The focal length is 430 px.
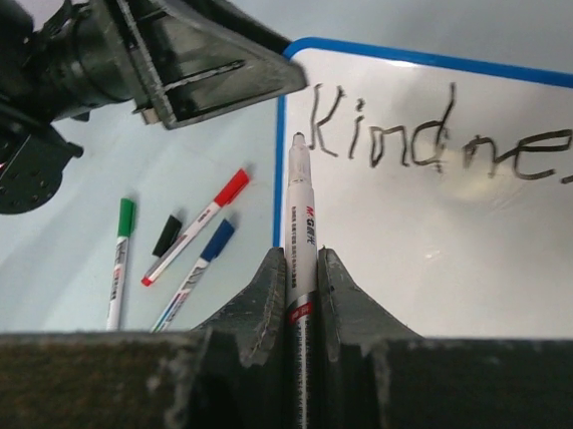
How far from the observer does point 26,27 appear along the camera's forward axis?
252 mm

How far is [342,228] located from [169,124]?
0.408ft

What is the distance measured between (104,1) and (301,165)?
15.0 centimetres

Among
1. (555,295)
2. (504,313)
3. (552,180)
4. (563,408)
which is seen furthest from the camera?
(504,313)

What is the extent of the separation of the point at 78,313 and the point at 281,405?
0.388 m

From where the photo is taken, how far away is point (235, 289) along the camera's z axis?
38.9 centimetres

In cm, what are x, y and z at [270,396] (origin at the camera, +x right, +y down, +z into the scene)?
(-0.3, 3.0, 7.2)

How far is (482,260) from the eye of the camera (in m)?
0.246

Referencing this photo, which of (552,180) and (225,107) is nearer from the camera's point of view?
(552,180)

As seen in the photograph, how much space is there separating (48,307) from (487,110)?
42.8cm

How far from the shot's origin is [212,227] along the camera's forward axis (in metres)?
0.418

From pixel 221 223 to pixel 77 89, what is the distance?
0.181 meters

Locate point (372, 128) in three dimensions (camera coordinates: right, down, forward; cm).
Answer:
(4.9, -4.8, 24.0)

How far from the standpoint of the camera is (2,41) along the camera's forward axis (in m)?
0.241

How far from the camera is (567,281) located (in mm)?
227

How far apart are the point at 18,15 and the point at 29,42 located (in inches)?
0.60

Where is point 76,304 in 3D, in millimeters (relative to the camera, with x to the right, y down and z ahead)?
(-203, 87, 428)

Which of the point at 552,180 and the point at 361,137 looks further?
the point at 361,137

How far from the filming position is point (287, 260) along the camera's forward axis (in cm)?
12.9

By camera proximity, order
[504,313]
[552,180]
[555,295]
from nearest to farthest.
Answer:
[552,180]
[555,295]
[504,313]

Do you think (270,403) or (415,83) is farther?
(415,83)

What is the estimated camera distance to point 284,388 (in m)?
0.096

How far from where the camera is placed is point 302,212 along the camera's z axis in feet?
0.464
